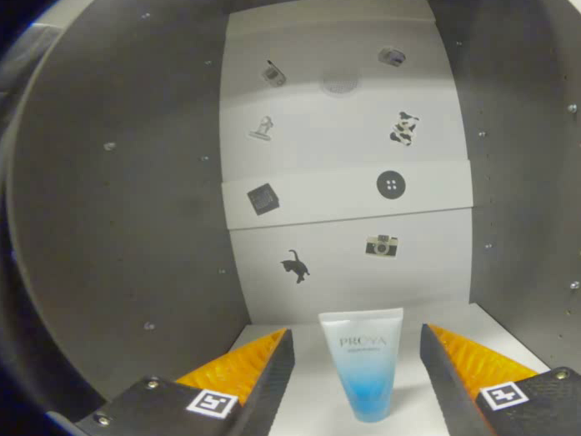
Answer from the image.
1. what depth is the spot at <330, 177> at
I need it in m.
0.341m
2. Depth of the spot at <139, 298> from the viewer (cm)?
18.7cm
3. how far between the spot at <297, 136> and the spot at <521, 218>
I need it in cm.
29.0cm
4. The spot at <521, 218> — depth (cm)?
19.2cm
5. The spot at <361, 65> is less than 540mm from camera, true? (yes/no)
yes
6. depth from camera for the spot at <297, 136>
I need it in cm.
34.8cm
